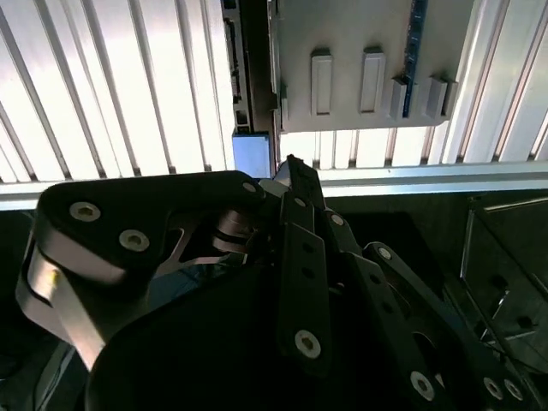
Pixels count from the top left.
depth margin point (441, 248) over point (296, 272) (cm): 138.3
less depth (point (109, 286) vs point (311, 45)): point (109, 286)
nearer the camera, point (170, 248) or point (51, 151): point (170, 248)
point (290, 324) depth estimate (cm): 6.9
